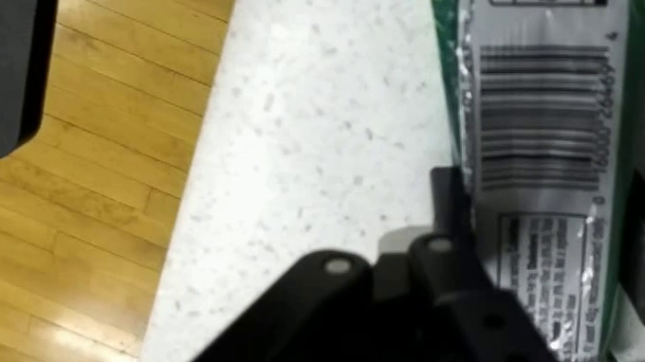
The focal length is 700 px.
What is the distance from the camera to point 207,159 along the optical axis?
0.632 feet

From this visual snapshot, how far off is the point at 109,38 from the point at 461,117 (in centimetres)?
108.8

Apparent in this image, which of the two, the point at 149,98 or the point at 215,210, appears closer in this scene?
the point at 215,210

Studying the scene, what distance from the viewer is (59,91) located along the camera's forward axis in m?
1.21

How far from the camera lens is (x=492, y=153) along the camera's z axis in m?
0.15

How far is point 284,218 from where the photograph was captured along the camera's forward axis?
19.5 cm

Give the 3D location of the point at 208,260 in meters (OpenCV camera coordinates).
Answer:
(-0.032, 0.023, 0.208)

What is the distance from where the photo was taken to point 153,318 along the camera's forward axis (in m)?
0.22

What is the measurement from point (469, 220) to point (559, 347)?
46 millimetres

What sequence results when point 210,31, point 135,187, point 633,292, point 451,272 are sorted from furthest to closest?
1. point 135,187
2. point 210,31
3. point 633,292
4. point 451,272

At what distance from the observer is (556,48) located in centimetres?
13.4

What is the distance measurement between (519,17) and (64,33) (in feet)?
3.75

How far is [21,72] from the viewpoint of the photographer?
28.3 centimetres

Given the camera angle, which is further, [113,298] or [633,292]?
[113,298]

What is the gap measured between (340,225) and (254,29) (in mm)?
57

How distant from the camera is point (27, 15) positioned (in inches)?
10.66

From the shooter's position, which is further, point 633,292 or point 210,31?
point 210,31

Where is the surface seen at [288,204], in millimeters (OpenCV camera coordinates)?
(-9, 6, 193)

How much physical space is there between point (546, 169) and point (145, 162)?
45.01 inches

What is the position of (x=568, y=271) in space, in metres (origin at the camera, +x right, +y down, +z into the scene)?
(0.056, 0.021, 0.154)

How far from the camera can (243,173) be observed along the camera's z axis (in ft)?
0.63

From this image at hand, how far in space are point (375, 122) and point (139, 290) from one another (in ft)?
4.11

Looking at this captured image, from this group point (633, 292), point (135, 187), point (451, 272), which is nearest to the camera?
point (451, 272)
